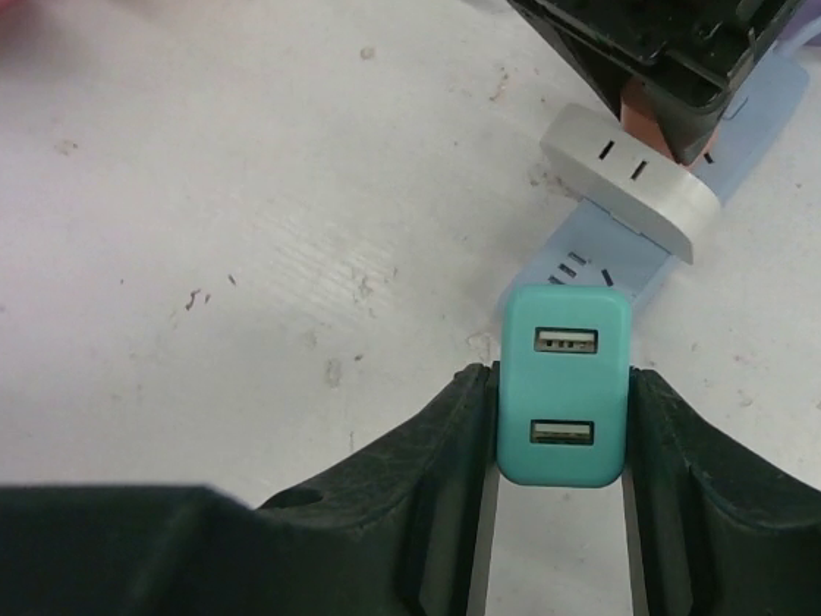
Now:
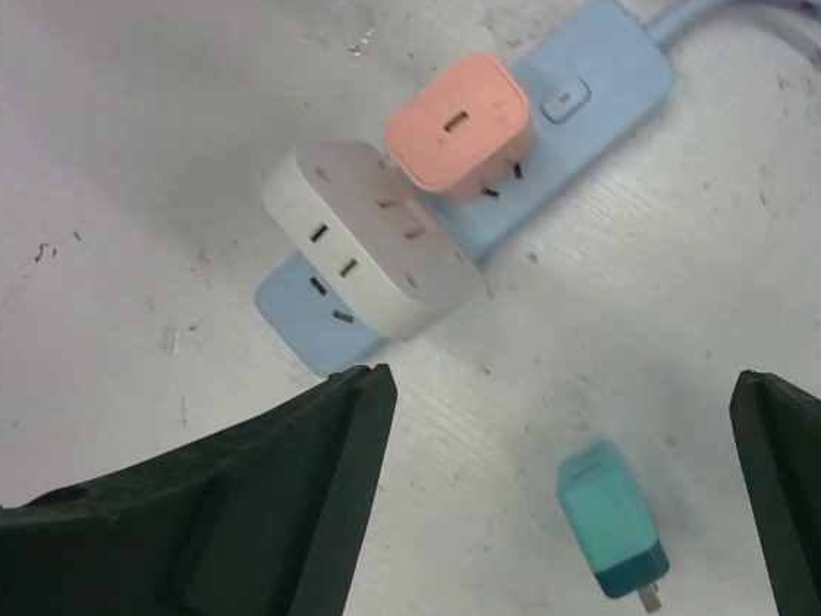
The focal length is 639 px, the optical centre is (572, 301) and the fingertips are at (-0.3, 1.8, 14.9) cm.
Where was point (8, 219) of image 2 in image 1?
[156, 270]
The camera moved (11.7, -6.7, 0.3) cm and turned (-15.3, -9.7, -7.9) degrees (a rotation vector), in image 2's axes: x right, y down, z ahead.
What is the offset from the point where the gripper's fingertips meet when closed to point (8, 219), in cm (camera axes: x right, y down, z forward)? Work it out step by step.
In image 1: (156, 270)
Lens distortion: small
With the camera's turn undone = (156, 270) rotated by (15.3, 9.7, 7.9) degrees = (296, 54)
Parallax in x = 296 − 8 = 288 px
Pixels from centre = 296 − 572 = -276 px
Depth = (focal length × move right − pixels from centre × move ahead) / parallax = (639 × 11.7 − (-276) × 0.3) / 288 = (7476.3 − (-82.8)) / 288 = 7559.1 / 288 = 26.2 cm
Right of the camera ≈ -23.6 cm
Down from the camera ≈ -3.4 cm
Offset = (right, down, depth) − fingertips = (-23.6, -3.4, 26.2) − (-0.3, 1.8, 14.9) = (-23.3, -5.2, 11.3) cm
Is that point where the fingertips would close? no
